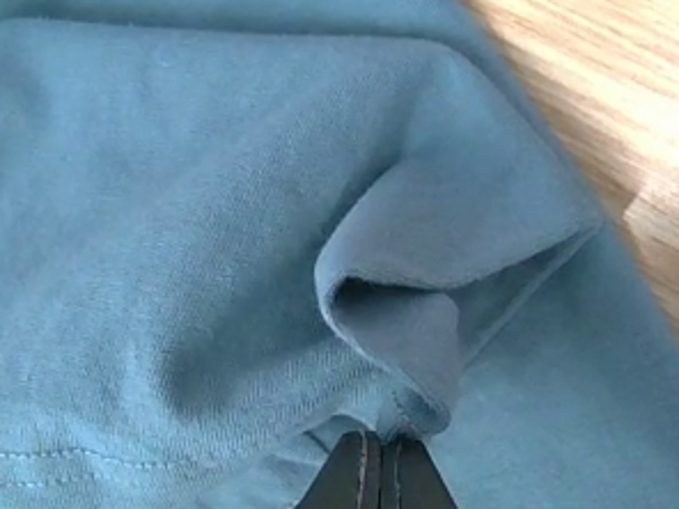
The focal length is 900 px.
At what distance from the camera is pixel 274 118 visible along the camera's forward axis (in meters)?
0.174

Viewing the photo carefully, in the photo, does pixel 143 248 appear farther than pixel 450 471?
No

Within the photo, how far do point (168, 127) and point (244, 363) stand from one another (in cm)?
5.6

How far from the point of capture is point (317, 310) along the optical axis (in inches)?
6.41

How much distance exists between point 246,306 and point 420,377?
0.126 feet

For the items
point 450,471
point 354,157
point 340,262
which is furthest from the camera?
point 450,471

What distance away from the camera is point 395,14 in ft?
0.576

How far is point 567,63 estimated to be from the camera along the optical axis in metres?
0.163

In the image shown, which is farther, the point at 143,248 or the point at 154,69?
the point at 154,69

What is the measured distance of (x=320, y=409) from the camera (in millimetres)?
154

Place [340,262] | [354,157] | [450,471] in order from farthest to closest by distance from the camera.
[450,471]
[354,157]
[340,262]

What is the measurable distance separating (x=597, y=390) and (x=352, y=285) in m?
0.055

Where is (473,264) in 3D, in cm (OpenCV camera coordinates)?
(2.3, 0.2, 15.3)

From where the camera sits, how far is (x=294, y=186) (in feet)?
0.546

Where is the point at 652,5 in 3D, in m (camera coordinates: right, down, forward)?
(0.053, -0.042, 0.152)

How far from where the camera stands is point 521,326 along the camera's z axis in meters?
0.173

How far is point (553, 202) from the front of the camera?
0.158m

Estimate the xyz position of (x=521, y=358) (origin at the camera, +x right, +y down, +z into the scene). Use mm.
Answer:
(36, 21, 175)

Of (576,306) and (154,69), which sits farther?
(154,69)

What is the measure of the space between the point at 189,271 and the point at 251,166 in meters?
0.023

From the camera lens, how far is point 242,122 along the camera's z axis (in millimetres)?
180

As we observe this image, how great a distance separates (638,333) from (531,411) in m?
0.029

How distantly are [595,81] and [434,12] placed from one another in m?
0.033
